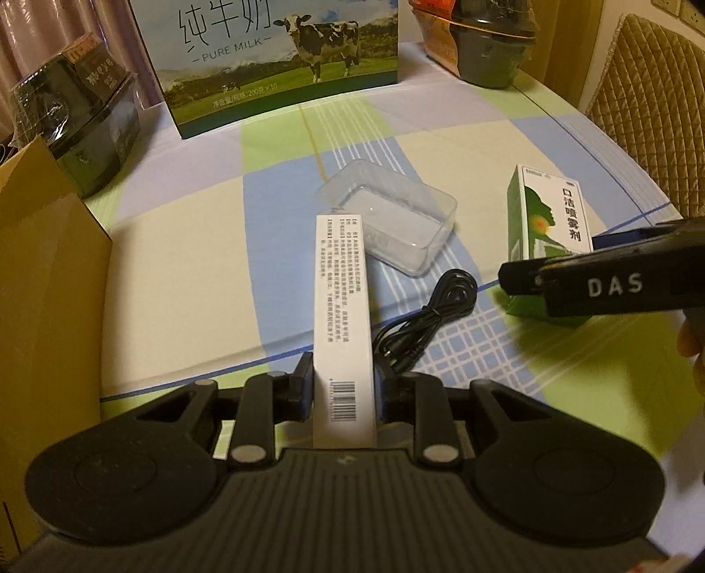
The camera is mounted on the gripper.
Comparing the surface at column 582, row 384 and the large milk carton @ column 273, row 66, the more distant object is the large milk carton @ column 273, row 66.
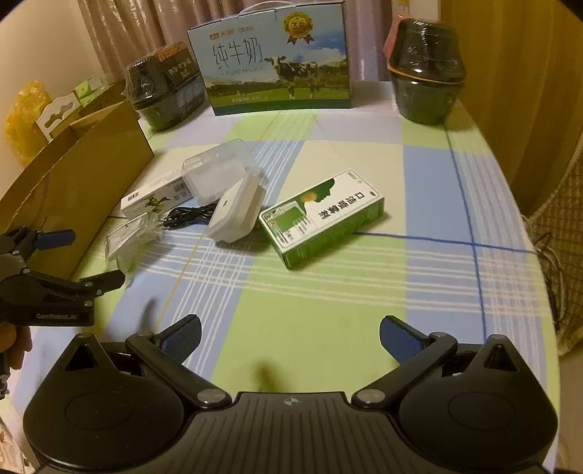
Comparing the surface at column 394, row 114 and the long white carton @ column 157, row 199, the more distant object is the surface at column 394, row 114.
